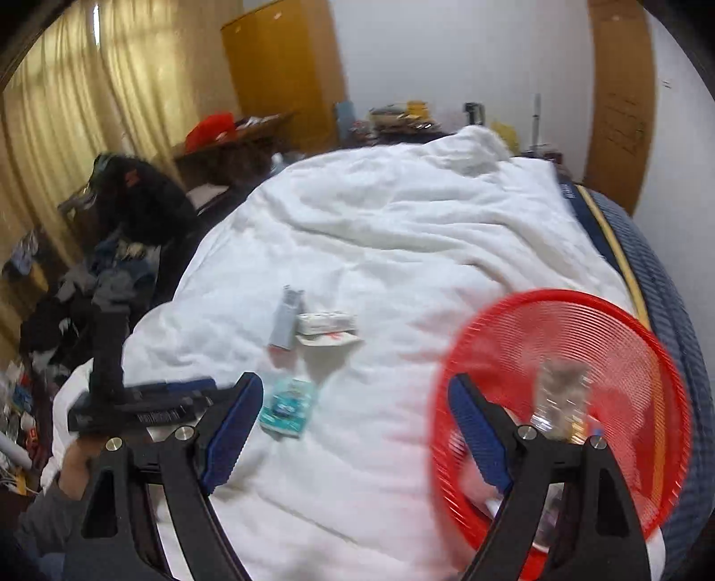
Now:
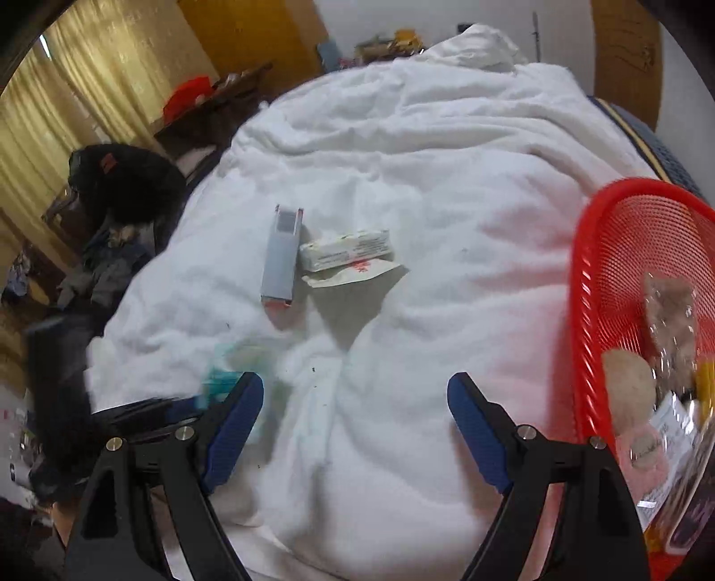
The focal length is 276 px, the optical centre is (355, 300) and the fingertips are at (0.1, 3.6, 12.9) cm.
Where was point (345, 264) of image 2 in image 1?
[325, 333]
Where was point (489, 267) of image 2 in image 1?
[411, 347]
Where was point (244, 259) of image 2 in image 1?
[257, 315]
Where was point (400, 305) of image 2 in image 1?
[354, 363]
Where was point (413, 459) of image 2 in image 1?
[351, 448]
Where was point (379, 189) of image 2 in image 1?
[358, 278]
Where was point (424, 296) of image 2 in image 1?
[369, 359]
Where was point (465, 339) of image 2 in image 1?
[388, 387]
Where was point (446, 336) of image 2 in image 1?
[377, 384]
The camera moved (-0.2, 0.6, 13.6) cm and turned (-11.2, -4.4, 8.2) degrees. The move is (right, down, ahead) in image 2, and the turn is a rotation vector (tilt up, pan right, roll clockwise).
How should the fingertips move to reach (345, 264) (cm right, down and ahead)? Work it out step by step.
In image 1: (325, 333)
Lens distortion: too large to triangulate
Estimated depth ≈ 22.3 cm
Right of the camera = (x - centre x) × depth / focal length = (345 - 355) × 22.3 / 276 = -0.8 cm
Down from the camera = (y - centre y) × depth / focal length = (264 - 300) × 22.3 / 276 = -2.9 cm
Offset = (right, down, depth) - fingertips = (-0.8, -2.9, 22.3) - (0.1, 3.6, 12.9) = (-0.9, -6.5, 9.4) cm
Between the fingers? no
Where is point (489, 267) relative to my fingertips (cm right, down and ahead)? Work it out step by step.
In image 1: (411, 347)
Lens distortion: too large to triangulate
Estimated depth ≈ 17.4 cm
Right of the camera ≈ 9.2 cm
Down from the camera ≈ -2.3 cm
Offset = (right, down, depth) - fingertips = (9.2, -2.3, 17.4) - (0.1, 3.6, 12.9) = (9.1, -5.9, 4.5) cm
Between the fingers? no
